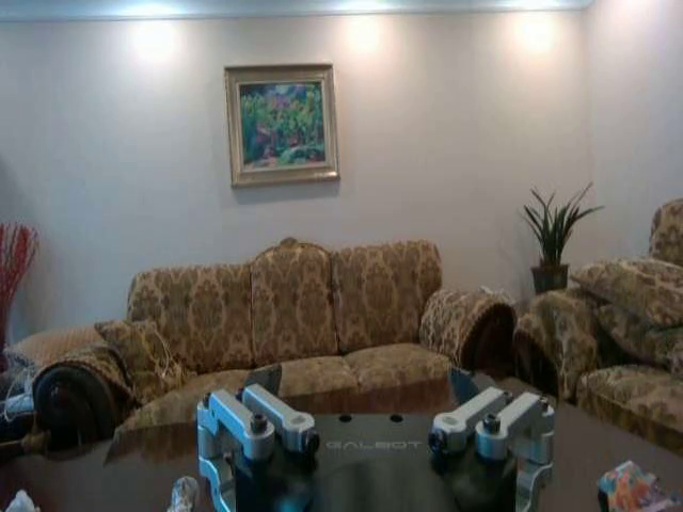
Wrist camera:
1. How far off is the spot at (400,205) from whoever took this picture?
2.61 m
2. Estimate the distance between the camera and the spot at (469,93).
2.72 m
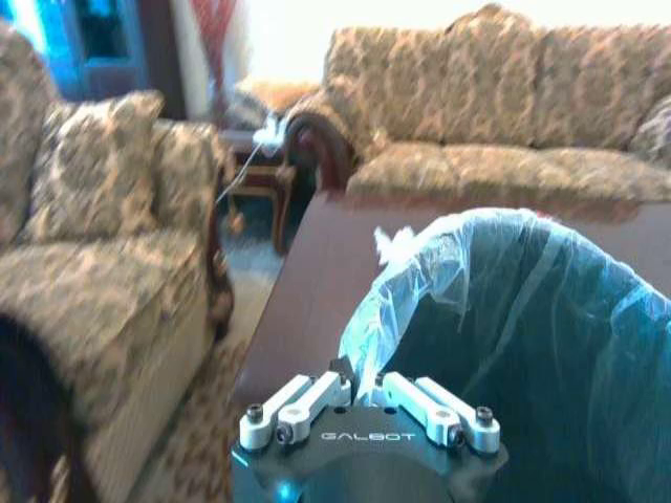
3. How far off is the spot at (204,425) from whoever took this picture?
1.14 m
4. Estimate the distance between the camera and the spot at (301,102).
1.69 m
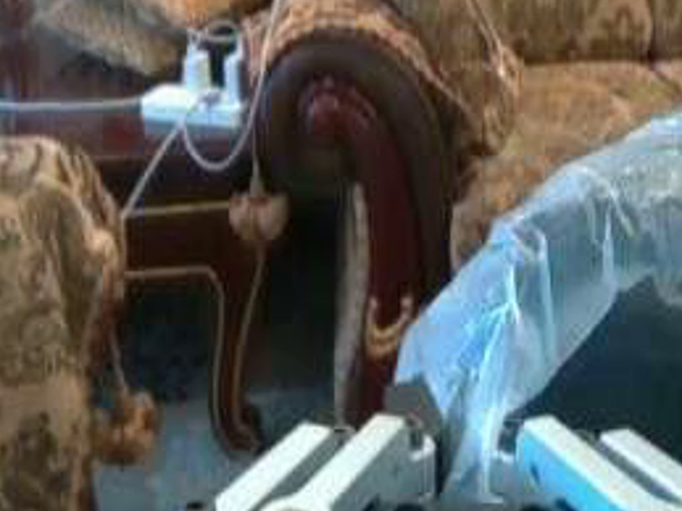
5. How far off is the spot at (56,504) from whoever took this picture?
0.89 m
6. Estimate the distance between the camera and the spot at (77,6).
1.78 m
